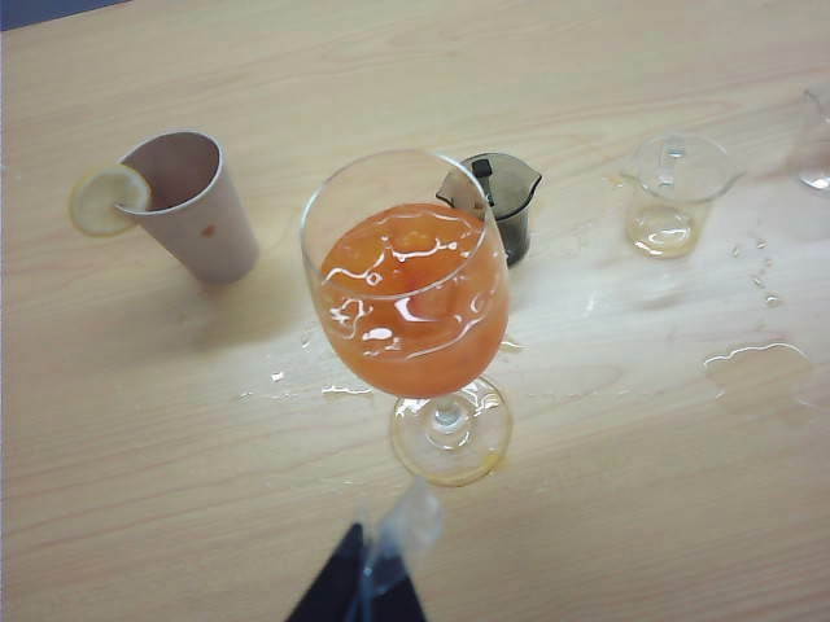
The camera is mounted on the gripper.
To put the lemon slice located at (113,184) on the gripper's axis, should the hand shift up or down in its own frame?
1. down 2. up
1. down
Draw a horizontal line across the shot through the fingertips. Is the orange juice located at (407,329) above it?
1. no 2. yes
2. yes
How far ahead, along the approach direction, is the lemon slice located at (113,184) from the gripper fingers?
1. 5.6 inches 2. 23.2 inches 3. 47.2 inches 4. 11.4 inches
4. 11.4 inches
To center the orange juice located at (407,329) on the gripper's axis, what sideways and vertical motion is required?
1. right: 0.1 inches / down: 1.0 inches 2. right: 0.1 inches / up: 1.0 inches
1. right: 0.1 inches / down: 1.0 inches
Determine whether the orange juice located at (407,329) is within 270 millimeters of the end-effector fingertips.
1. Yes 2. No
1. Yes
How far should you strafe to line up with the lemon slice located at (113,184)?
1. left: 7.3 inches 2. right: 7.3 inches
1. left: 7.3 inches
